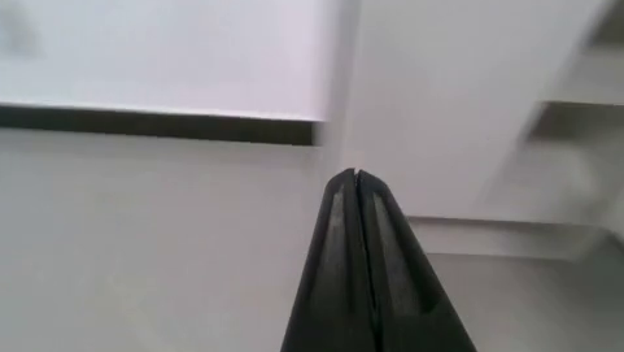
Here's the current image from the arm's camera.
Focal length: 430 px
The camera's distance to the surface at column 177, row 214 comes out to 837mm.
Of the surface at column 309, row 173 and the surface at column 235, row 311, the camera is farther from the surface at column 309, row 173.
The distance from the camera to the surface at column 64, row 211 is 828mm.
